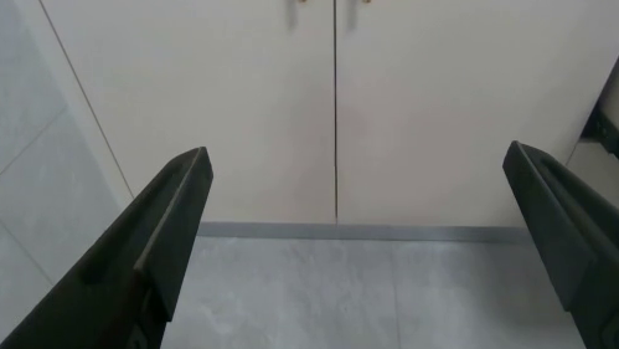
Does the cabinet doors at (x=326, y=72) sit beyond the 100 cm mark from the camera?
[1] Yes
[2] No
[2] No
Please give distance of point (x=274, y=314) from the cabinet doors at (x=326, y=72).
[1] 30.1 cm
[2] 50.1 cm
[2] 50.1 cm
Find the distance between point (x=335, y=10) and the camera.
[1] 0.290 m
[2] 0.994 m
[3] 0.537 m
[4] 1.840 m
[3] 0.537 m
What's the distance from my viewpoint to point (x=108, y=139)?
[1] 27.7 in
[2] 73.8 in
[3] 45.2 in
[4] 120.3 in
[1] 27.7 in
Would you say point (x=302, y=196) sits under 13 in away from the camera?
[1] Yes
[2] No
[2] No
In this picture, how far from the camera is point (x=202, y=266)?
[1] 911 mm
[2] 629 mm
[1] 911 mm
